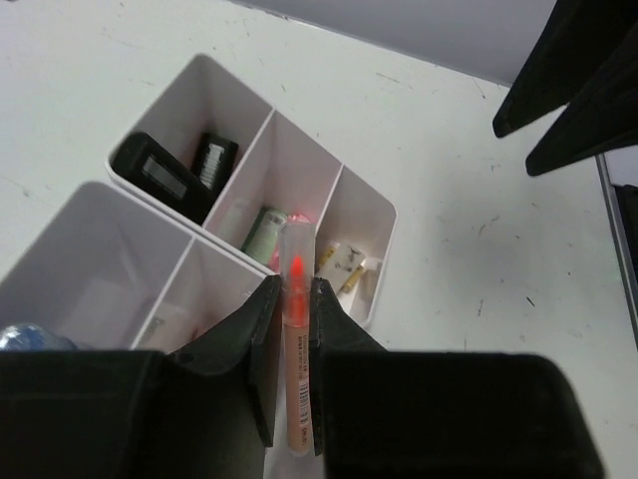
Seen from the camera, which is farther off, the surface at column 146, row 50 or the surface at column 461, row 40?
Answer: The surface at column 461, row 40 is further.
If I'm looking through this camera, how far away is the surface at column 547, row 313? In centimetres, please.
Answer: I'd say 33.3 cm.
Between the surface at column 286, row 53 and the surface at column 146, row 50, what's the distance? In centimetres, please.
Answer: Looks like 14.9 cm.
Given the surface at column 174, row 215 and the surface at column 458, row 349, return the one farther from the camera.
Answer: The surface at column 458, row 349 is further.
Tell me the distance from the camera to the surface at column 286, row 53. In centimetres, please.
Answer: Approximately 43.9 cm.
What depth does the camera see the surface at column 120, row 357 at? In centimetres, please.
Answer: Approximately 3.4 cm.
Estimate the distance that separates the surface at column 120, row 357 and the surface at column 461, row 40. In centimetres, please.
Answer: About 58.1 cm apart.
